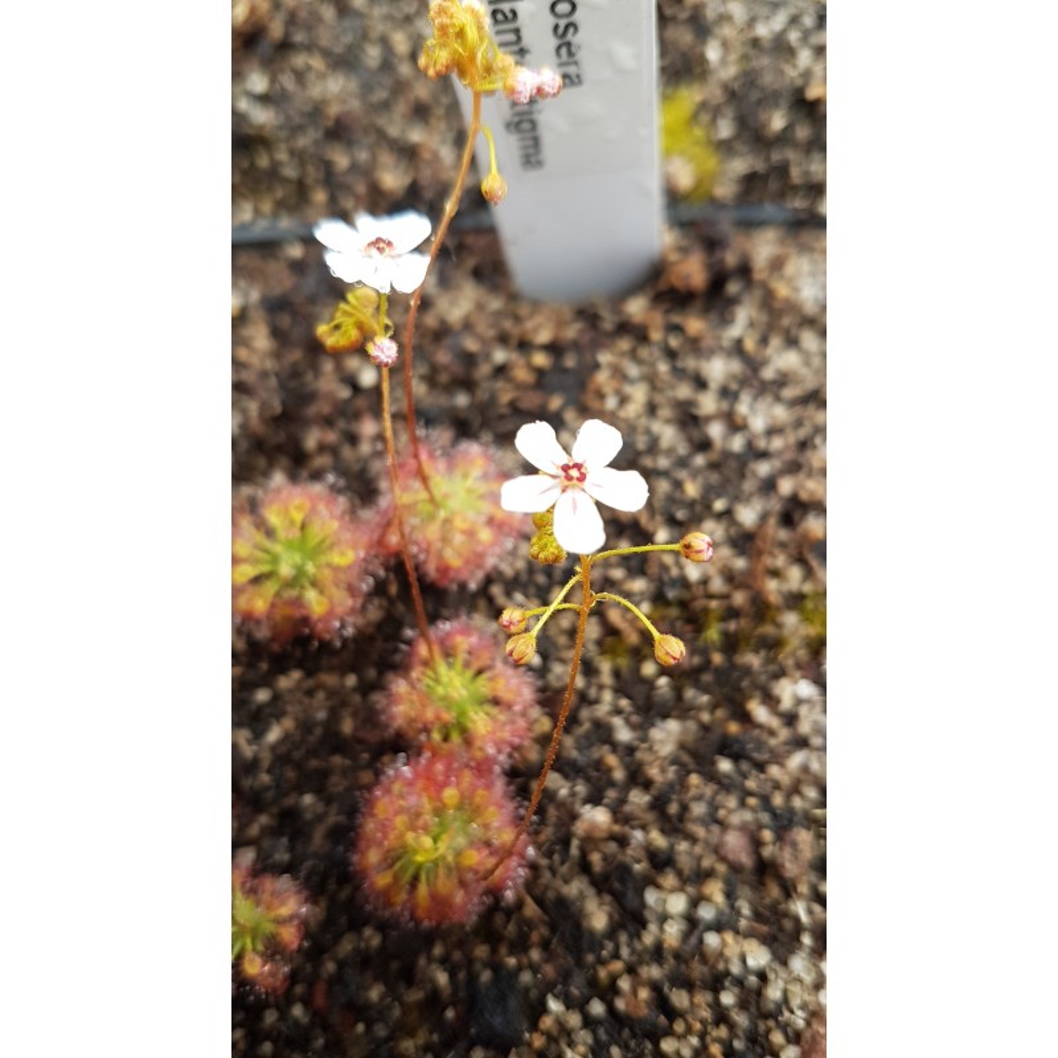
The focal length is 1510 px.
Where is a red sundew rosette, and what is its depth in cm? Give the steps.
Pixel: (438, 839)
Edge pixels: (397, 917), (480, 758)
Apparent size = √((480 − 397)² + (917 − 758)²) = 179 px
Physical size ≈ 1.7 cm
Distance = focal length × physical size / apparent size = 1510 × 1.7 / 179 = 14.3 cm
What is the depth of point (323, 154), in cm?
17.2
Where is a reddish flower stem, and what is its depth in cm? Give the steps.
Pixel: (415, 298)
Edge pixels: (427, 492), (475, 95)
Apparent size = √((475 − 427)² + (492 − 95)²) = 400 px
Physical size ≈ 3.1 cm
Distance = focal length × physical size / apparent size = 1510 × 3.1 / 400 = 11.7 cm
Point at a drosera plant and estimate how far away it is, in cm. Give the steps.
Pixel: (586, 538)
Edge pixels: (503, 868), (590, 419)
Apparent size = √((590 − 503)² + (868 − 419)²) = 457 px
Physical size ≈ 3.3 cm
Distance = focal length × physical size / apparent size = 1510 × 3.3 / 457 = 10.9 cm
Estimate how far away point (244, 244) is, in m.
0.168
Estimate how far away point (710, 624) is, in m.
0.151
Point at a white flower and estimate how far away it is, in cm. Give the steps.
Pixel: (573, 483)
Edge pixels: (515, 446), (638, 509)
Apparent size = √((638 − 515)² + (509 − 446)²) = 138 px
Physical size ≈ 1.0 cm
Distance = focal length × physical size / apparent size = 1510 × 1.0 / 138 = 10.9 cm
